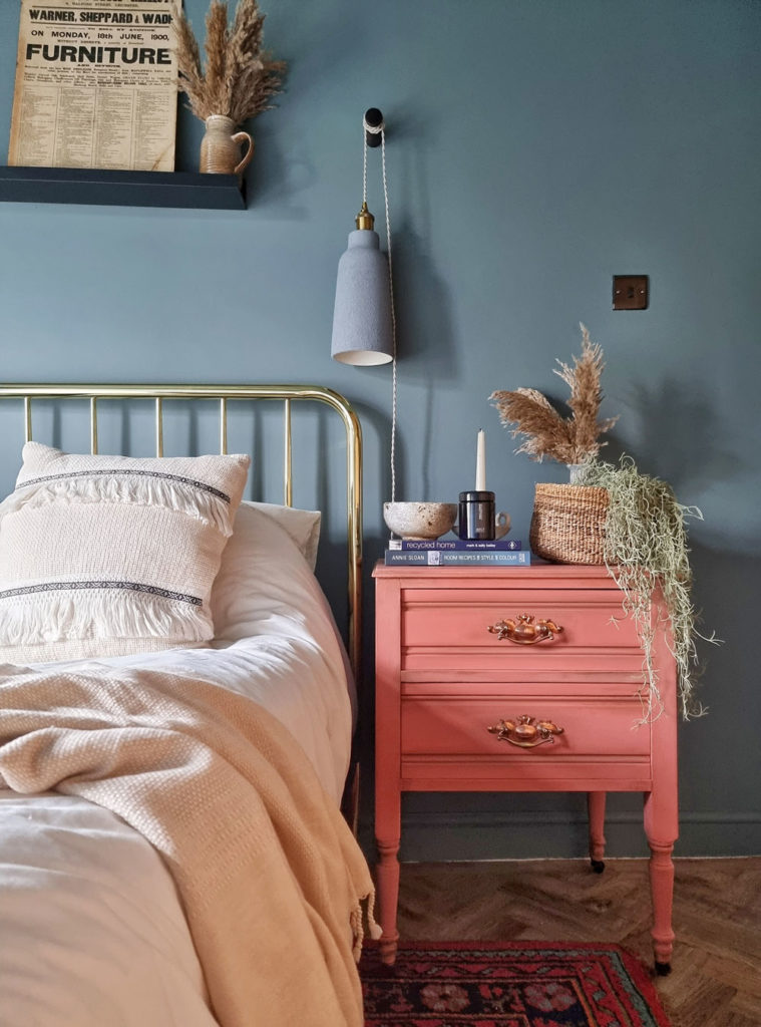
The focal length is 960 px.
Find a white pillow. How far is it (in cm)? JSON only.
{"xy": [295, 526], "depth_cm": 208.1}
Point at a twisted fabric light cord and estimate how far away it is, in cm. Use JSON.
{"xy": [390, 263], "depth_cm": 228.1}
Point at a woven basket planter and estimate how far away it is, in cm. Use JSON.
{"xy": [568, 523], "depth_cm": 189.0}
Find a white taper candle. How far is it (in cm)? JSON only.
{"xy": [480, 462], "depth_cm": 197.3}
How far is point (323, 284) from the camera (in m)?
2.280
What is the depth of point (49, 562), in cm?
169.2
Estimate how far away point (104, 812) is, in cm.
102.0
